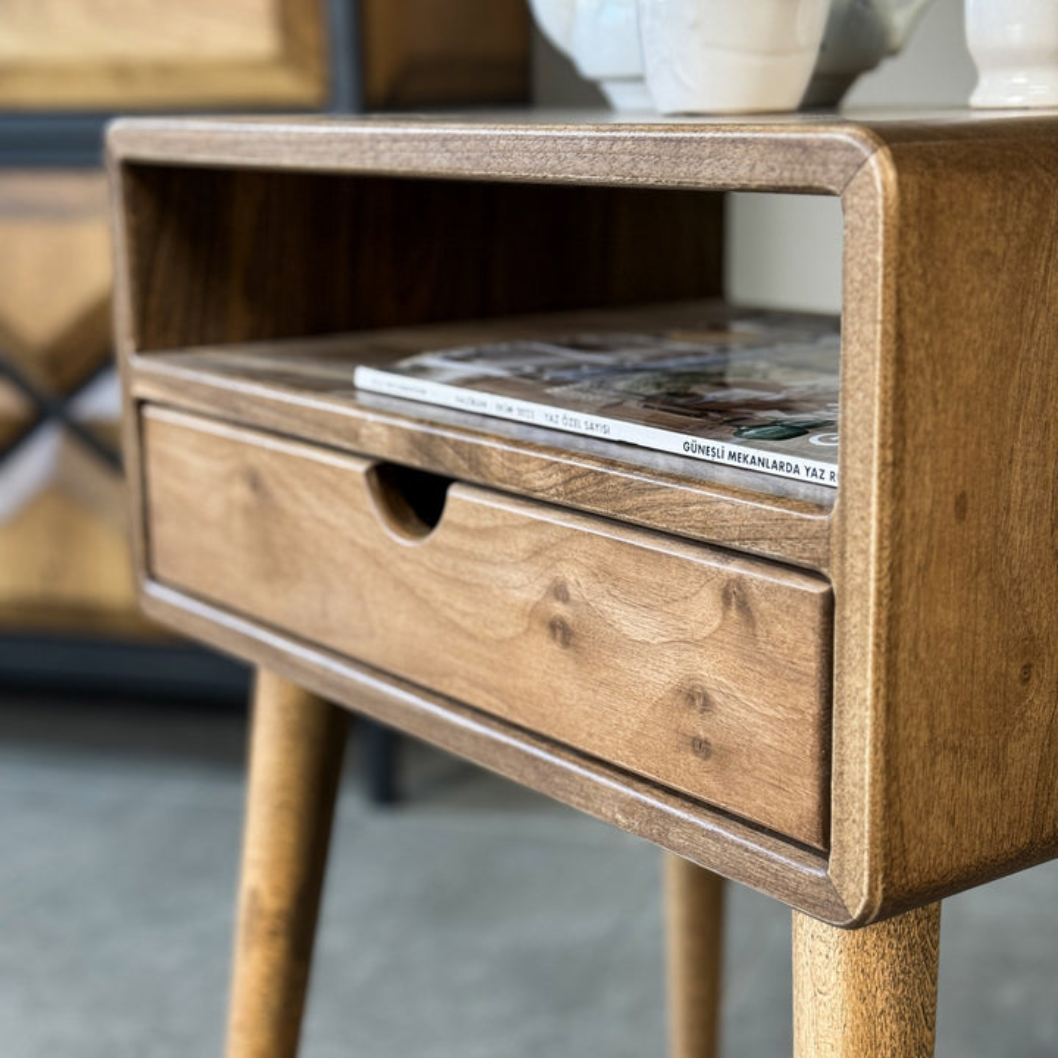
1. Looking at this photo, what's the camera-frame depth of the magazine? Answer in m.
The magazine is at a depth of 1.058 m.
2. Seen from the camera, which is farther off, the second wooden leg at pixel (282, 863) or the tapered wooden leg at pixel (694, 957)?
Of the second wooden leg at pixel (282, 863) and the tapered wooden leg at pixel (694, 957), the one farther from the camera is the tapered wooden leg.
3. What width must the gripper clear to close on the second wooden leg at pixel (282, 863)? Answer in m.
In reality, the second wooden leg at pixel (282, 863) is 0.043 m wide.
